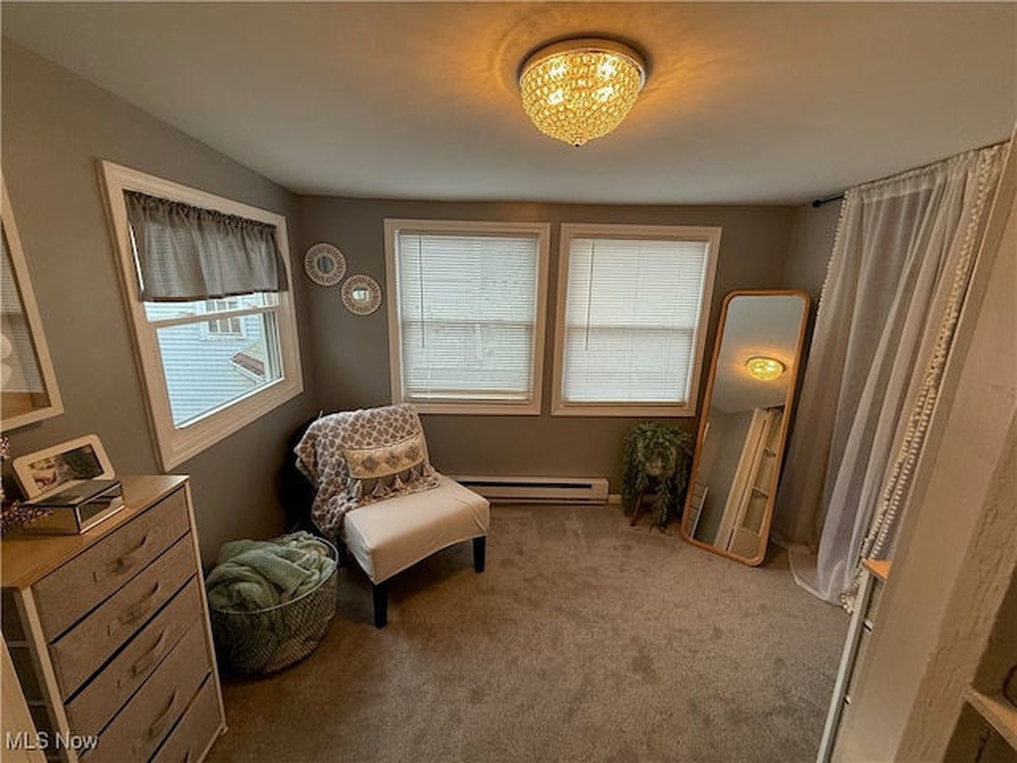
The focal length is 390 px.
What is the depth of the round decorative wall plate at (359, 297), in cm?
275.3
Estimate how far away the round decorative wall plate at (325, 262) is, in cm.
268.4
